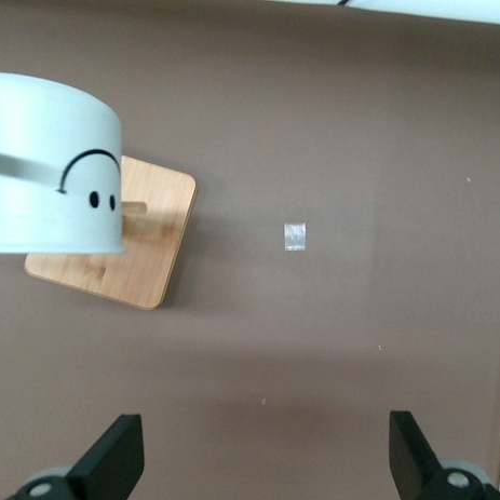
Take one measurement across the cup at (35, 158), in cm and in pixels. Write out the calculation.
True span ≈ 8.8 cm
Edges: (35, 77), (35, 253)
Apparent span = 253 - 77 = 176 px
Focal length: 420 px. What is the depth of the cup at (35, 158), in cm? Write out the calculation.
Distance = focal length * true span / apparent span = 420 * 8.8 / 176 = 21.0 cm
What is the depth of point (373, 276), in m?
0.49
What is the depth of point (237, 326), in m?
0.48
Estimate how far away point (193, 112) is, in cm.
49.3
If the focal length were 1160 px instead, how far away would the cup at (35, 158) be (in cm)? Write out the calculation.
Distance = focal length * true span / apparent span = 1160 * 8.8 / 176 = 58.0 cm
